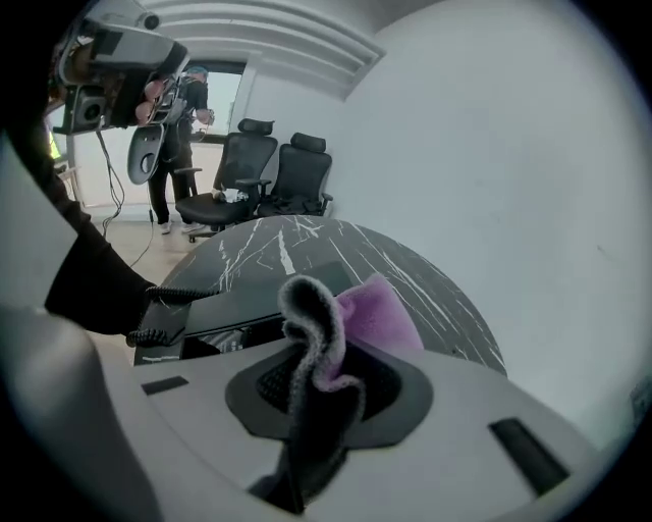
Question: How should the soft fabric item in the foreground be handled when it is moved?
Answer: It should be gripped firmly and lifted clear of nearby objects so that its loose folds do not snag.

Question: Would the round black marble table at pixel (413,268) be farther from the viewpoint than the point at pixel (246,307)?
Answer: yes

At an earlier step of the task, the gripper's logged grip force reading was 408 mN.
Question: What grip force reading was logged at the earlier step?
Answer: The logged grip force reading was 408 mN.

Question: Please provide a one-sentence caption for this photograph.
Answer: A gripper holds a two-toned cloth near a round table, with office chairs and a standing person in the background.

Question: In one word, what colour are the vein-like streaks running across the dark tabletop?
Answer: White

